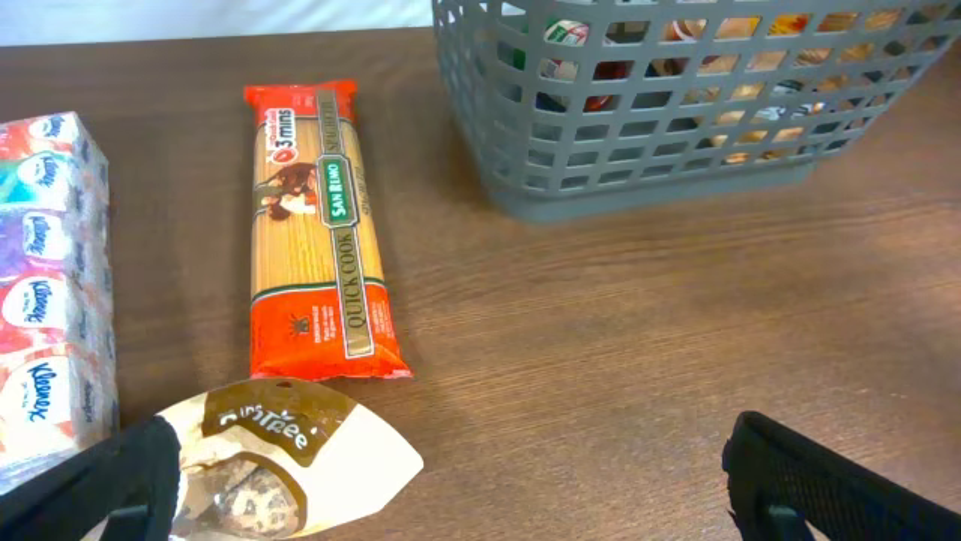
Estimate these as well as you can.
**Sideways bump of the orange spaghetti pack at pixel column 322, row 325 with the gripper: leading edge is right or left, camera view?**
left

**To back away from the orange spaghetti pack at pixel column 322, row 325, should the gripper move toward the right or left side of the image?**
right

